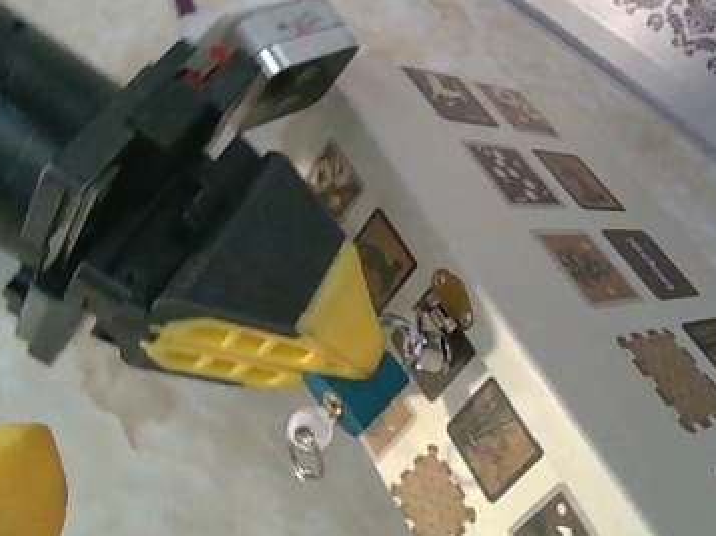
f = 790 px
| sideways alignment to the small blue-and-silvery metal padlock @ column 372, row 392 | left by 2.4 cm |
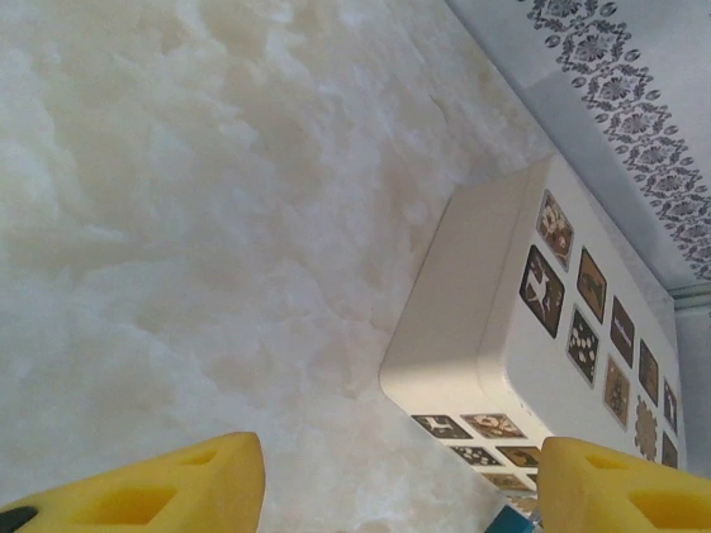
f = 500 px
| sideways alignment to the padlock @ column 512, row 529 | right by 7.1 cm |
